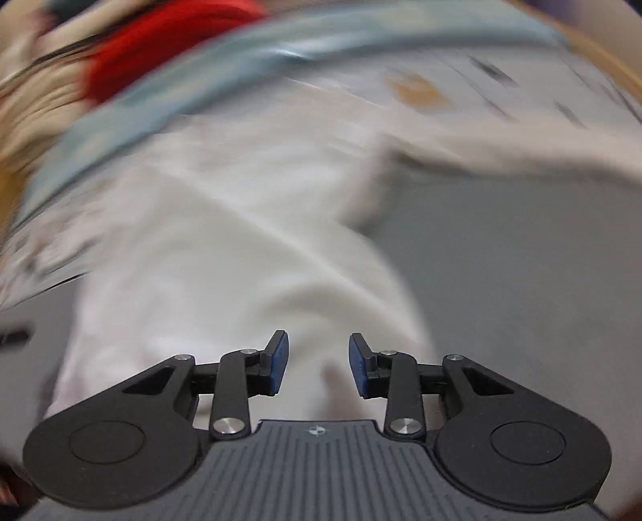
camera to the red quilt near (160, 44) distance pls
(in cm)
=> 54.8cm
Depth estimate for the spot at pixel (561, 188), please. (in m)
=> 0.246m
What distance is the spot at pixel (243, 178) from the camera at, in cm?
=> 37.7cm
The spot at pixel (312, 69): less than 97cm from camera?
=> yes
